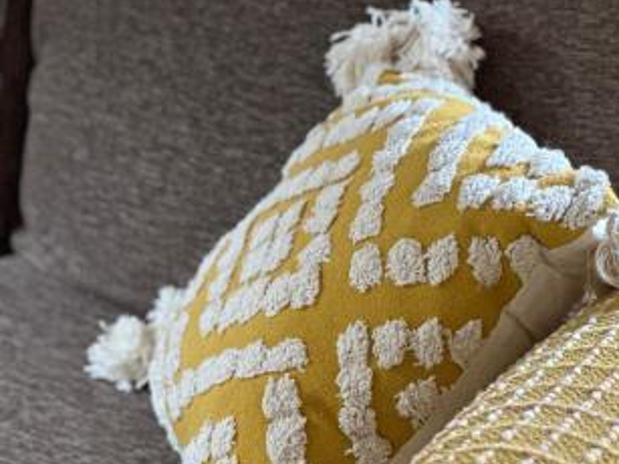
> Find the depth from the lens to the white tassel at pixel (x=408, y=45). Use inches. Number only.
81.0
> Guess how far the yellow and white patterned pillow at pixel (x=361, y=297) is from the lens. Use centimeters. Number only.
181.5
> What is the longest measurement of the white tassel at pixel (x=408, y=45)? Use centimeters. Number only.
13.5
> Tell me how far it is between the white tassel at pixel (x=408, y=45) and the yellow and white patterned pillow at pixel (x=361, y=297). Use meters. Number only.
0.324
